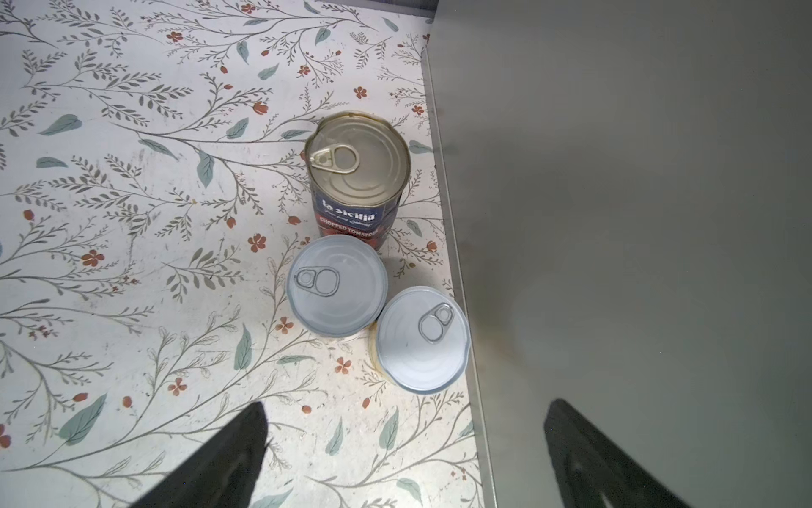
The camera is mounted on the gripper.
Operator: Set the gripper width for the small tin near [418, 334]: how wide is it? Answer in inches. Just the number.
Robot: 2.9
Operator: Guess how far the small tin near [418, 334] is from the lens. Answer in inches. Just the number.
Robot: 8.6
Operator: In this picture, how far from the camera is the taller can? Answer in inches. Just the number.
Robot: 8.0
